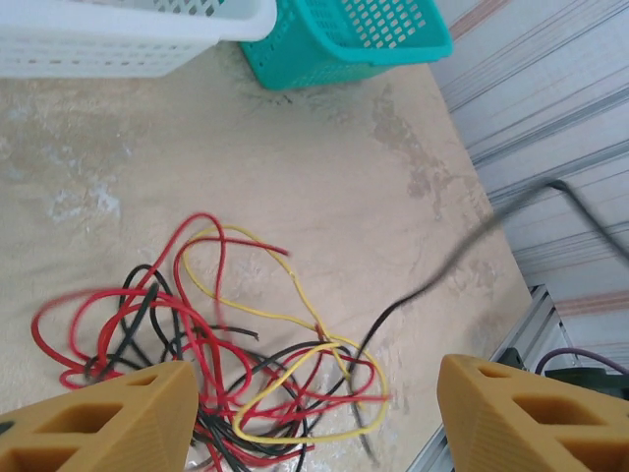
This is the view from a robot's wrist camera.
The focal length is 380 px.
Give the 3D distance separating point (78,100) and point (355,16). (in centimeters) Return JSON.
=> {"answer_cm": 37.0}
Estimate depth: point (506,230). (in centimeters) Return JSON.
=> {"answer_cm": 70.1}
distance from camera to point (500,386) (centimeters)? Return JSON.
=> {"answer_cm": 7.2}
